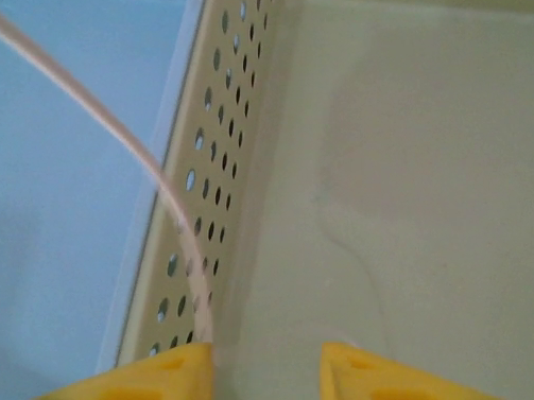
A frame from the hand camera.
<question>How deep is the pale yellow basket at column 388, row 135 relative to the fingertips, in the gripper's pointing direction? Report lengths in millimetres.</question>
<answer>Roughly 127 mm ahead of the tips.</answer>
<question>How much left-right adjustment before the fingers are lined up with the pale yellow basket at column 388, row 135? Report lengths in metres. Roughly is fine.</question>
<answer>My estimate is 0.06 m right.</answer>
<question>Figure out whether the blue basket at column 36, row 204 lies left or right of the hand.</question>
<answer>Looks like left.</answer>
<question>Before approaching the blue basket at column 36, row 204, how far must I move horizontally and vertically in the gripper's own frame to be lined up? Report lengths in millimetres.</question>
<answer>Move the gripper 125 mm left and 25 mm down.</answer>
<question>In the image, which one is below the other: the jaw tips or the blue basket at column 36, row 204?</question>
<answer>In the image, the jaw tips are below the blue basket at column 36, row 204.</answer>
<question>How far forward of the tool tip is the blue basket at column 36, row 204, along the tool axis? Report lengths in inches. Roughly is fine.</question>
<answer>Something like 5 in.</answer>
